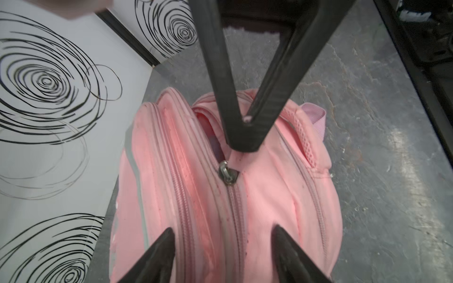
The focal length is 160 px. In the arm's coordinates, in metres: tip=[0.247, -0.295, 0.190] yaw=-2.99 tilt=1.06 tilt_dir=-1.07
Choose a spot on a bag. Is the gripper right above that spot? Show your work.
Bag: pixel (304, 209)
Spot straight below the gripper: (287, 235)
Error right in the image ≈ 0.043 m
Error up in the image ≈ 0.013 m
Image right, in the arm's axes = (cos(yaw), sin(yaw)) = (cos(-2.99), sin(-2.99)) = (-0.989, -0.151)
Image up, in the arm's axes = (-sin(yaw), cos(yaw)) = (0.151, -0.989)
Move = error right × image right + error up × image up = 0.043 × (-0.989, -0.151) + 0.013 × (0.151, -0.989) = (-0.041, -0.019) m
Goal = tip + move = (0.247, -0.295) + (-0.041, -0.019) = (0.206, -0.314) m
Length of the move = √((-0.041)² + (-0.019)²) = 0.045 m
Lined up (within 0.02 m)? 0.045 ≥ 0.02, so no
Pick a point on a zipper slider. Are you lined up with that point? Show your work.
Zipper slider: pixel (228, 174)
Spot straight below the gripper: (287, 235)
Error right in the image ≈ 0.012 m (measured parallel to the ground, though from here the point appears left of the landing spot)
Error up in the image ≈ 0.028 m
Image right, in the arm's axes = (cos(yaw), sin(yaw)) = (cos(-2.99), sin(-2.99)) = (-0.989, -0.151)
Image up, in the arm's axes = (-sin(yaw), cos(yaw)) = (0.151, -0.989)
Move = error right × image right + error up × image up = 0.012 × (-0.989, -0.151) + 0.028 × (0.151, -0.989) = (-0.008, -0.030) m
Goal = tip + move = (0.247, -0.295) + (-0.008, -0.030) = (0.239, -0.325) m
Length of the move = √((-0.008)² + (-0.030)²) = 0.031 m
Lined up (within 0.02 m)? 0.031 ≥ 0.02, so no
